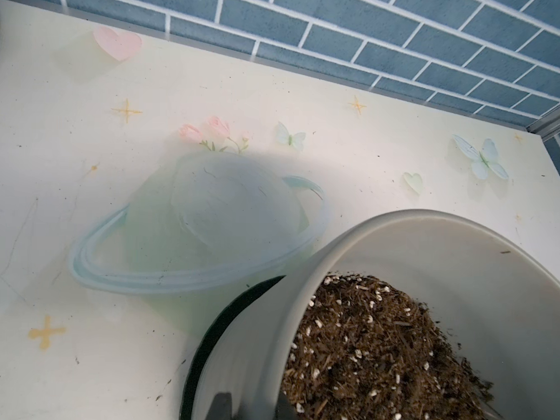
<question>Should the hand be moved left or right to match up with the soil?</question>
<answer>Right</answer>
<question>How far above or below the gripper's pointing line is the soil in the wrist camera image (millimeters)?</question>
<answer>69 millimeters down</answer>
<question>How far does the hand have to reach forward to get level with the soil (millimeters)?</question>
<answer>47 millimeters</answer>
